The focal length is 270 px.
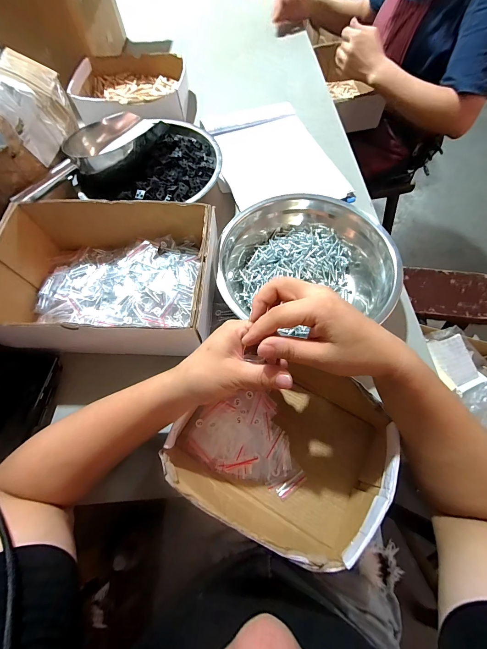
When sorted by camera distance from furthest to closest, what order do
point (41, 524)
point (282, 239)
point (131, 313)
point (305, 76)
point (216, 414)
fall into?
point (305, 76), point (282, 239), point (131, 313), point (216, 414), point (41, 524)

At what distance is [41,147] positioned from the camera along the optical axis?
40.1 cm

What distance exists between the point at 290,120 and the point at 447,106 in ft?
1.156

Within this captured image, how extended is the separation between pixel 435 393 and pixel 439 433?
0.142ft

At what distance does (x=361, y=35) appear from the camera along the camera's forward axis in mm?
622

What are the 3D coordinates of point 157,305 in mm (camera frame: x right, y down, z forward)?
(-120, -26, 375)

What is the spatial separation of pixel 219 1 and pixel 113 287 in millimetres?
1126

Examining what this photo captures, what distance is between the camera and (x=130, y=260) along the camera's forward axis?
1.344 ft

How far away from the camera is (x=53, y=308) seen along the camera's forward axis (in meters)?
0.415

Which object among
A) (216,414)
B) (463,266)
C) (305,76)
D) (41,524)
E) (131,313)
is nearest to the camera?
(41,524)

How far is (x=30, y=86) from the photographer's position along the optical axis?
39.3cm

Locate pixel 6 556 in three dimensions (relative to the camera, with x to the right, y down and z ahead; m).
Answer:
(-0.181, 0.177, 0.206)

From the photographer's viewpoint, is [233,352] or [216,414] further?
[216,414]

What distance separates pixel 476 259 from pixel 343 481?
163.0 centimetres

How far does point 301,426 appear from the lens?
349mm

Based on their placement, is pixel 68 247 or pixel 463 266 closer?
pixel 68 247

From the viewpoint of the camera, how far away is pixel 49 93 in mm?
418

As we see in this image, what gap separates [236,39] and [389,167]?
590 mm

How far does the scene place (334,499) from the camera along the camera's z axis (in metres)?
0.313

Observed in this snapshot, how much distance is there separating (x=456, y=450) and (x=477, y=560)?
0.087m

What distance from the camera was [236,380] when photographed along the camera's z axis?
0.251 m

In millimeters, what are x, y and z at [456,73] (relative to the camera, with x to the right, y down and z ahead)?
(454, -537, 577)

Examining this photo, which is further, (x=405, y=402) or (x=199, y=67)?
(x=199, y=67)
